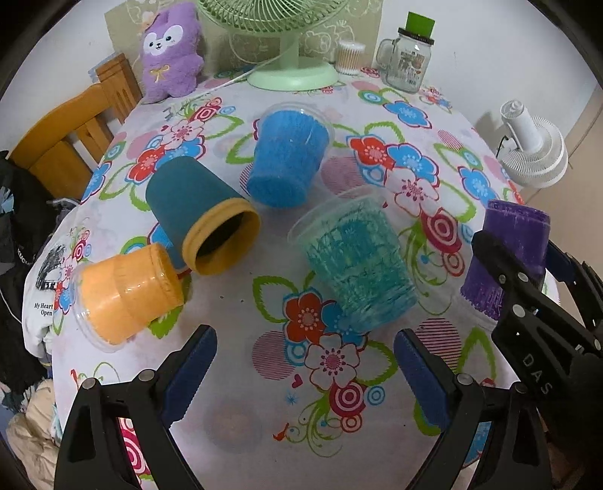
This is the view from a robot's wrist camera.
The true width of the teal crinkly cup seen at (348, 240) is 6cm.
Out of the blue cup seen at (294, 138) and the teal crinkly cup seen at (348, 240), the one further from the camera is the blue cup.
Between the green desk fan and the orange cup seen at (122, 293), the lens is nearest to the orange cup.
Between the orange cup seen at (122, 293) and the green desk fan seen at (281, 70), the distance is 42cm.
